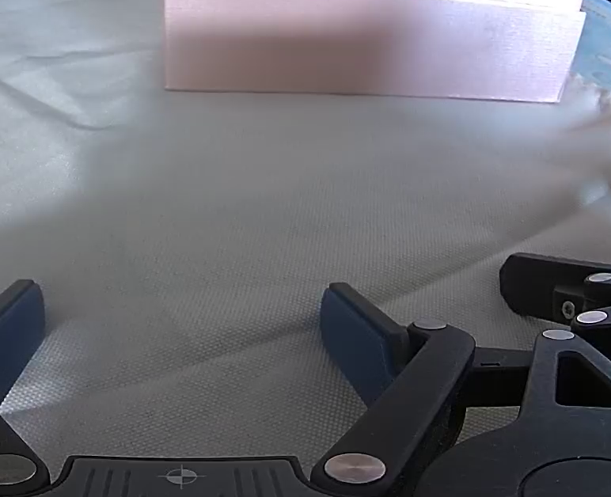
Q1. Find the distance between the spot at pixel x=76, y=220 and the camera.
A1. 18.1 centimeters.

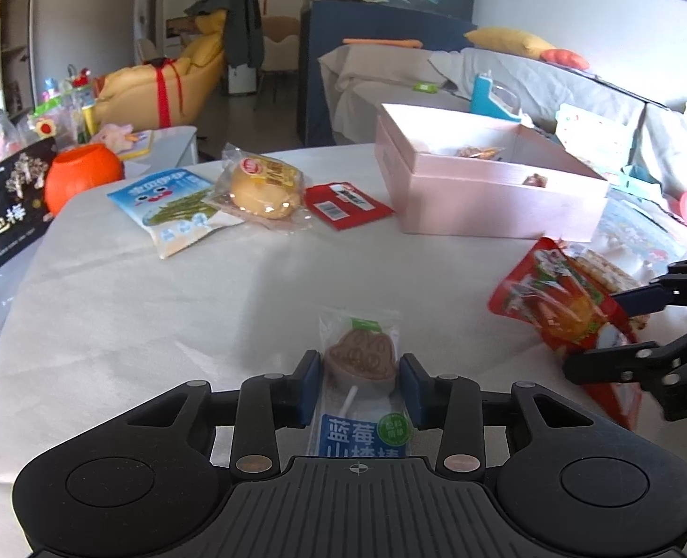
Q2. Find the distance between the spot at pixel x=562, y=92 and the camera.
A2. 99.5 centimeters.

